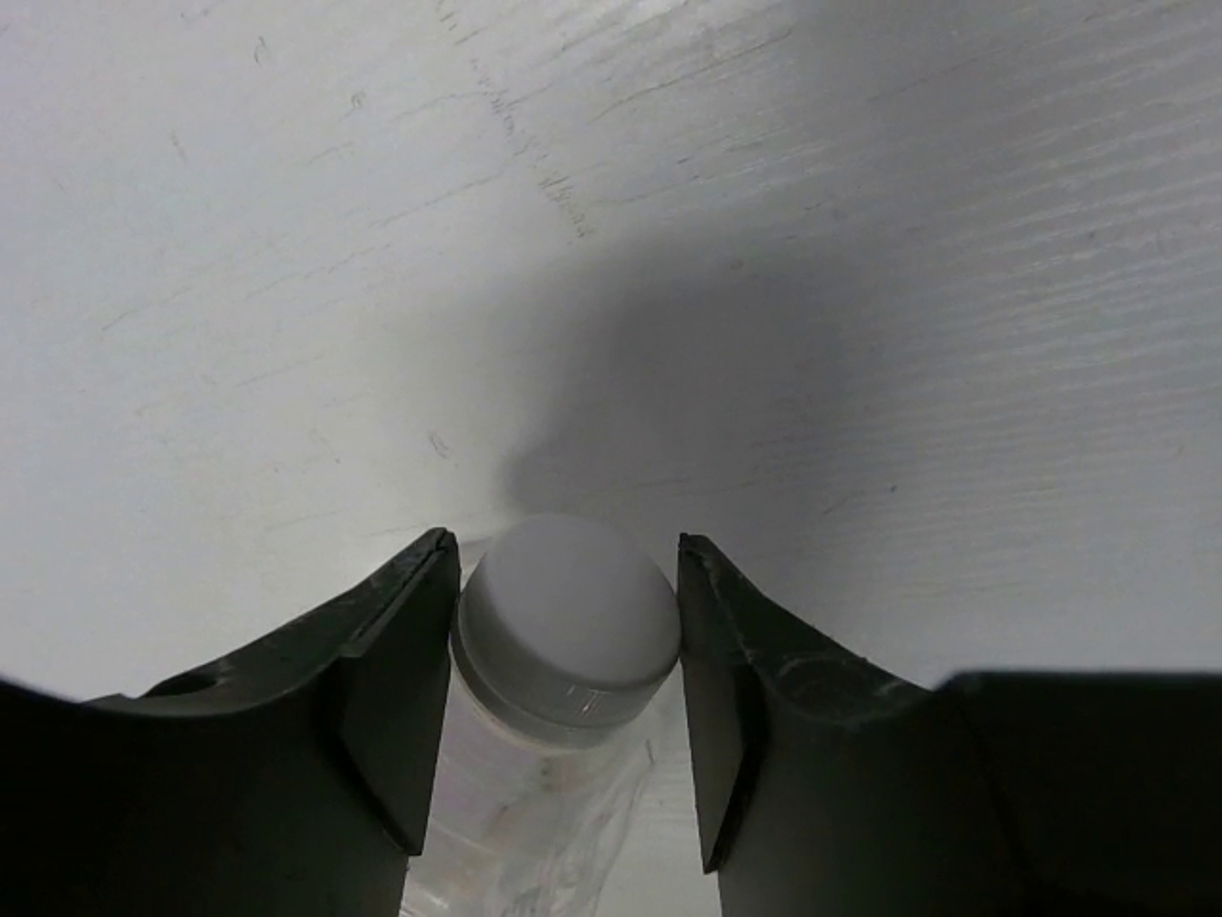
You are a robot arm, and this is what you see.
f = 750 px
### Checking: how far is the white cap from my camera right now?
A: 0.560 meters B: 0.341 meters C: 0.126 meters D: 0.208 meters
C

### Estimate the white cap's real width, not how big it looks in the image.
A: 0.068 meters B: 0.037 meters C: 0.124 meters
B

